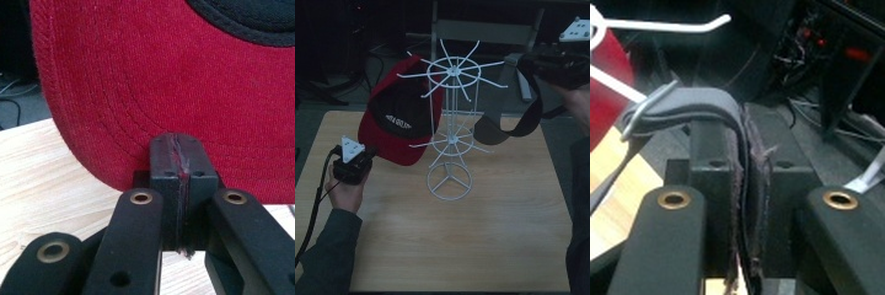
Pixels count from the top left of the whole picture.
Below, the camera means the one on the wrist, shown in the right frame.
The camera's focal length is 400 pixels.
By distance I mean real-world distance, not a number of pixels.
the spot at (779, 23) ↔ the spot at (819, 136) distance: 0.6 m
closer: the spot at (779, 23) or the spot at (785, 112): the spot at (779, 23)
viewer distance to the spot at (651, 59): 1.7 m
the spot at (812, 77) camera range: 2.1 m
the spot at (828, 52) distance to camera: 2.0 m
